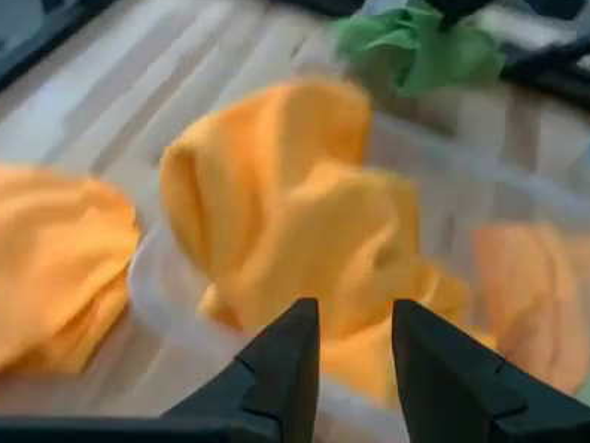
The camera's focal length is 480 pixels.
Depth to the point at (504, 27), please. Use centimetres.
Around 68.7 cm.
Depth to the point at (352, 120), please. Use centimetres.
Around 30.0 cm.
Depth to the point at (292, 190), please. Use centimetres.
Around 25.7 cm.
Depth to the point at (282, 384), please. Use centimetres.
Around 6.6 cm.
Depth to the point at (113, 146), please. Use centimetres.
Around 47.4 cm.
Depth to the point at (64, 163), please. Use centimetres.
Around 45.4 cm.
